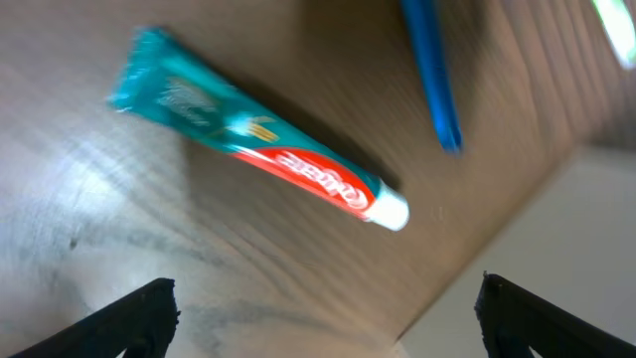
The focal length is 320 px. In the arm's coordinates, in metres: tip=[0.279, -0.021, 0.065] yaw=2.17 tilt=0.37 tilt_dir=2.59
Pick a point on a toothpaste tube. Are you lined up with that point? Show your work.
Toothpaste tube: pixel (171, 90)
Going straight down, the gripper lands at: (268, 200)
Gap right in the picture ~ -0.039 m
Gap up in the picture ~ 0.055 m
Picture right, in the arm's axes = (cos(yaw), sin(yaw)) = (cos(2.17), sin(2.17)) = (-0.564, 0.826)
Picture up, in the arm's axes = (-sin(yaw), cos(yaw)) = (-0.826, -0.564)
Move = gap right * picture right + gap up * picture up = -0.039 * (-0.564, 0.826) + 0.055 * (-0.826, -0.564) = (-0.023, -0.063) m
New position = tip + move = (0.279, -0.021) + (-0.023, -0.063) = (0.256, -0.084) m
Length of the move = sqrt((-0.023)**2 + (-0.063)**2) = 0.067 m
Lined up (within 0.02 m)? 0.067 >= 0.02, so no
